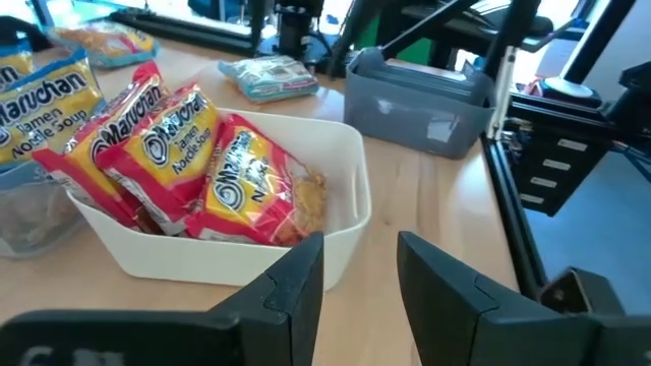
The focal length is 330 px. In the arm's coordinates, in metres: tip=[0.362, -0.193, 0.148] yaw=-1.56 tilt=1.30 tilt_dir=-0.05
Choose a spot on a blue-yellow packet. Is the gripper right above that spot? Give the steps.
Blue-yellow packet: pixel (16, 65)
Spot straight below the gripper: below the image
Gap right in the image ≈ -0.257 m
Gap up in the image ≈ 0.191 m
Image right, in the arm's axes = (cos(yaw), sin(yaw)) = (cos(-1.56), sin(-1.56)) = (0.011, -1.000)
Image up, in the arm's axes = (-sin(yaw), cos(yaw)) = (1.000, 0.011)
Move = gap right · image right + gap up · image up = -0.257 · (0.011, -1.000) + 0.191 · (1.000, 0.011) = (0.188, 0.259) m
New position = tip + move = (0.362, -0.193) + (0.188, 0.259) = (0.550, 0.066) m
Length of the move = √(0.188² + 0.259²) = 0.320 m
Lined up (within 0.02 m)? 0.320 ≥ 0.02, so no
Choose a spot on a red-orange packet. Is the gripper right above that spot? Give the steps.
Red-orange packet: pixel (71, 166)
Spot straight below the gripper: below the image
Gap right in the image ≈ -0.148 m
Gap up in the image ≈ 0.078 m
Image right, in the arm's axes = (cos(yaw), sin(yaw)) = (cos(-1.56), sin(-1.56)) = (0.011, -1.000)
Image up, in the arm's axes = (-sin(yaw), cos(yaw)) = (1.000, 0.011)
Move = gap right · image right + gap up · image up = -0.148 · (0.011, -1.000) + 0.078 · (1.000, 0.011) = (0.076, 0.149) m
New position = tip + move = (0.362, -0.193) + (0.076, 0.149) = (0.438, -0.044) m
Length of the move = √(0.076² + 0.149²) = 0.167 m
Lined up (within 0.02 m)? 0.167 ≥ 0.02, so no
